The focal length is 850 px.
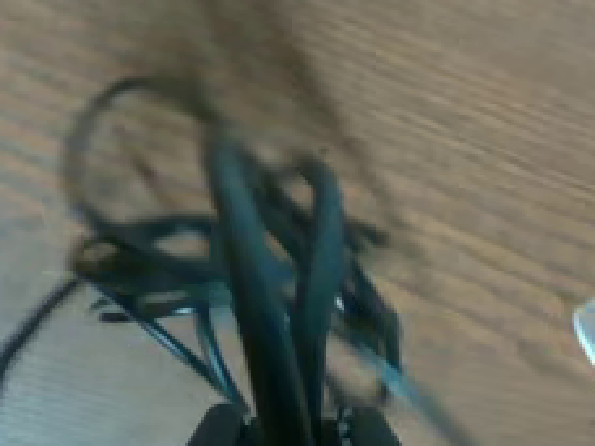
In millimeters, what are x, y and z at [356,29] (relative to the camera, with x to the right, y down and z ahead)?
(27, -88, 382)

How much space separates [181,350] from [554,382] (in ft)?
0.574

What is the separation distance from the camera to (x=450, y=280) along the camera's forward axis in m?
0.389

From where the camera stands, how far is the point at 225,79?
364 millimetres

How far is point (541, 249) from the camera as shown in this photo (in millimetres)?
402

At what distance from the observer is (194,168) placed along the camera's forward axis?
1.177 ft

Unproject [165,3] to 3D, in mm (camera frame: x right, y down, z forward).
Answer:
(-57, -94, 358)

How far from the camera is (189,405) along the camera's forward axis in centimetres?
35.4

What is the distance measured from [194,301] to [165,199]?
0.044m

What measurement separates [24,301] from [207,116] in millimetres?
106

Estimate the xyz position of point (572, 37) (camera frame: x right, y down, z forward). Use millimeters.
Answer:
(136, -92, 413)

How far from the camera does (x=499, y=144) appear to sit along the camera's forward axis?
399 millimetres

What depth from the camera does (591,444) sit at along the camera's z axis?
0.404 m

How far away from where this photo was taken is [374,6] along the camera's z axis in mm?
384

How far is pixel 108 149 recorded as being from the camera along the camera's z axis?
0.349 metres

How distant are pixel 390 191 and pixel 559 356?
11.3 cm
